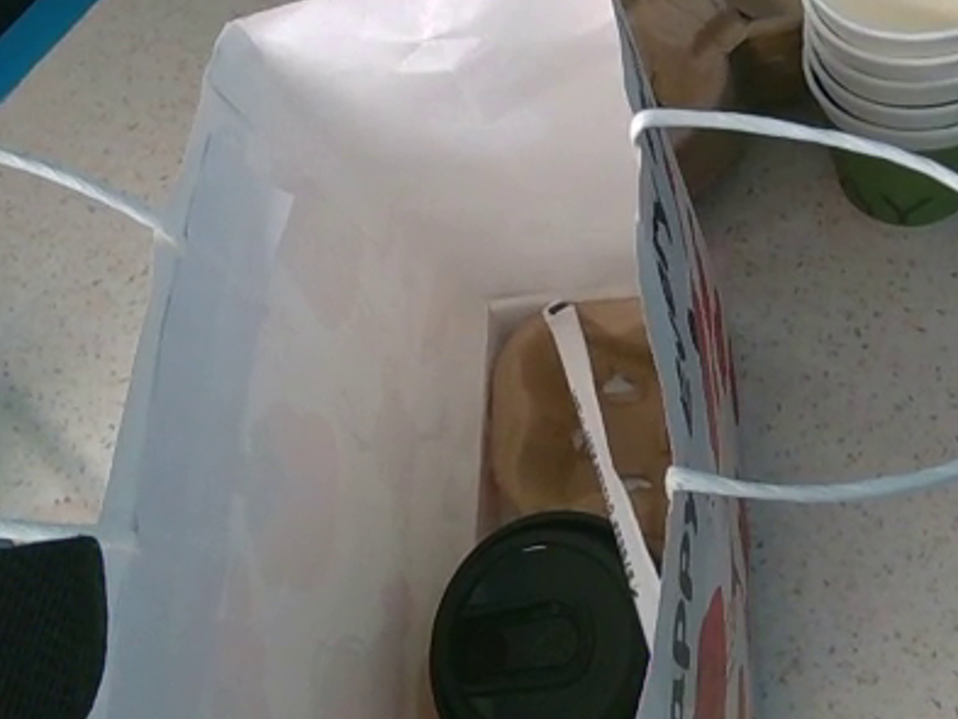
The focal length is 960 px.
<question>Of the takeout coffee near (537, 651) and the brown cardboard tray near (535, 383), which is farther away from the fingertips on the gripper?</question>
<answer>the brown cardboard tray</answer>
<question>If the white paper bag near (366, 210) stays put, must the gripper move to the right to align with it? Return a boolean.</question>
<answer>false</answer>
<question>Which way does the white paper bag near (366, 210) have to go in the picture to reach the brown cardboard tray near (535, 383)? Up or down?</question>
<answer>down</answer>
